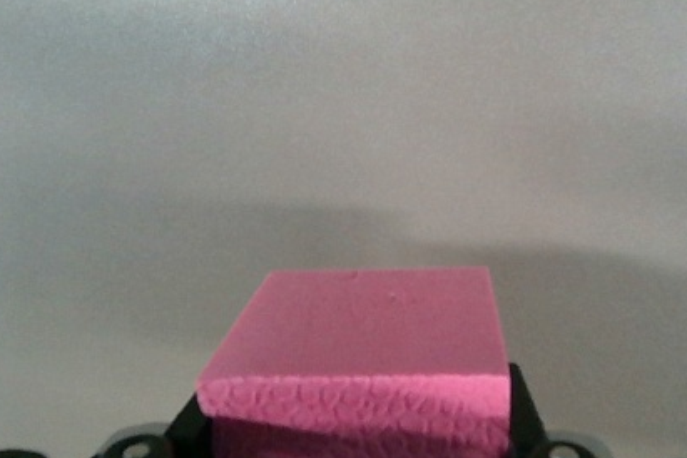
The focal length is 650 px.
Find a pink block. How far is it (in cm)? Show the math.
Pixel: (355, 388)
Edges: (206, 413), (507, 413)
Apparent size = 507 - 206 = 301 px
True size ≈ 5.9 cm
Depth = focal length × true size / apparent size = 650 × 5.9 / 301 = 12.7 cm
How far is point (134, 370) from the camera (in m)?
0.29
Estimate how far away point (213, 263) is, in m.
0.27
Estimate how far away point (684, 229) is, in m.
0.24
